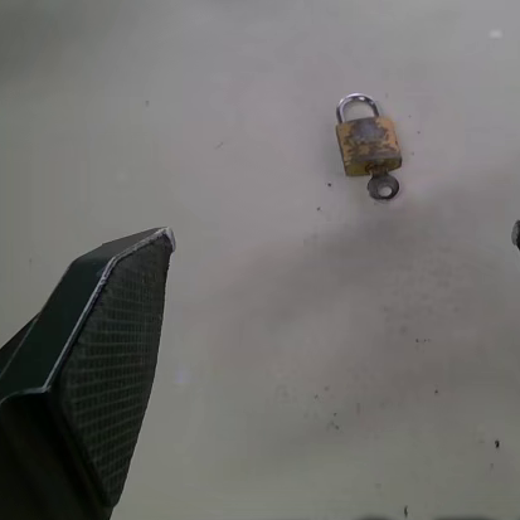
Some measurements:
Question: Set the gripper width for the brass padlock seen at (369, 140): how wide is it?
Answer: Around 2.3 centimetres.

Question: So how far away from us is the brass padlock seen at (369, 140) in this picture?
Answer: Around 20.5 centimetres.

